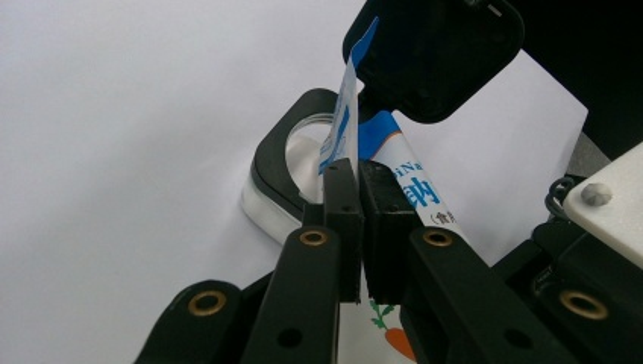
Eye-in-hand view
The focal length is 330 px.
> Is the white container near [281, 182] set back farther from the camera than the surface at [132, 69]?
No.
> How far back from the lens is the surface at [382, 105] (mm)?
197 mm.
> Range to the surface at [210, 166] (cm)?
24.0 cm.
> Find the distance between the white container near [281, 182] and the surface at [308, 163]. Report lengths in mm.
29 mm.
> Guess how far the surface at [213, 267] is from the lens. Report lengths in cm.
21.7 cm.
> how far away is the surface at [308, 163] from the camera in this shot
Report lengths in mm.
190 mm.
